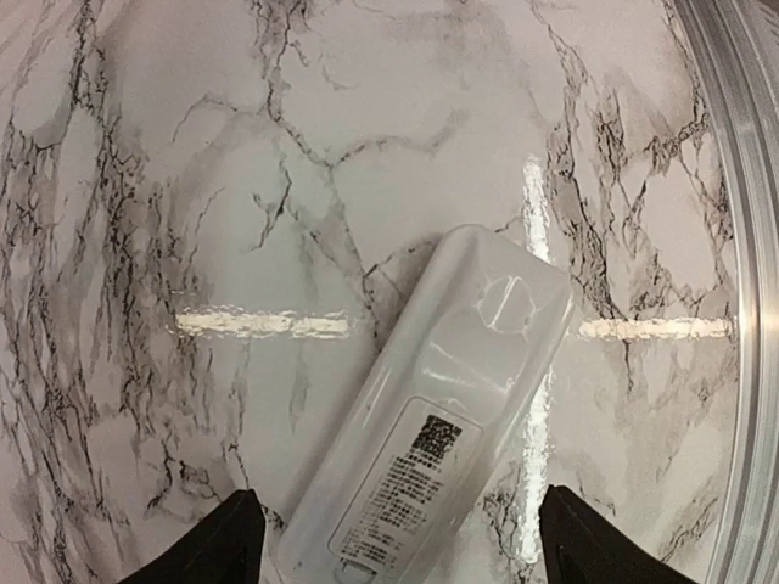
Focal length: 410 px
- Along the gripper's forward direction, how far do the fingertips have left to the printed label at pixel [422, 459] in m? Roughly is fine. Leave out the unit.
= 0.02
